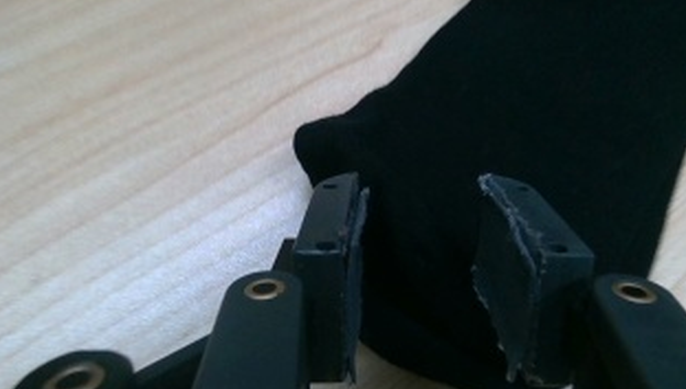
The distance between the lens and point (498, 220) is 88 mm.
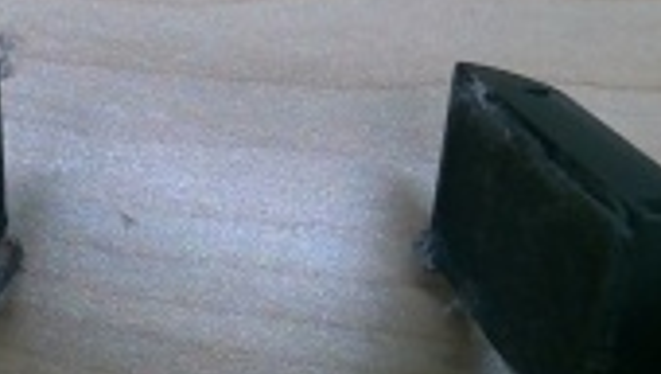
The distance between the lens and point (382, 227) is 111 mm.
